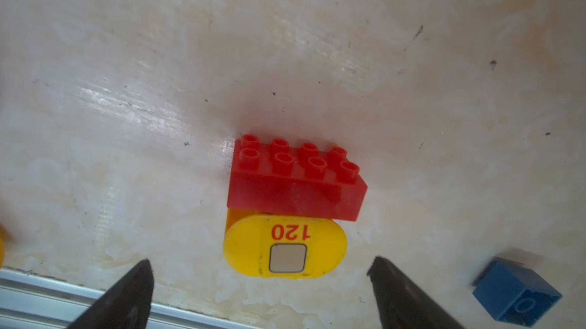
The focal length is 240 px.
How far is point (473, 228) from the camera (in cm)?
16.5
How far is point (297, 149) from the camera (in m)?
0.136
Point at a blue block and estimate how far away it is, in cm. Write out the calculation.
Pixel: (515, 294)
Edges: (493, 318), (533, 271)
Span in pixels = sqrt((533 - 493)**2 + (318 - 271)**2) = 62 px
Physical span ~ 4.2 cm
Depth = focal length * physical span / span in pixels = 240 * 4.2 / 62 = 16.3 cm
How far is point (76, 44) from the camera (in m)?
0.112
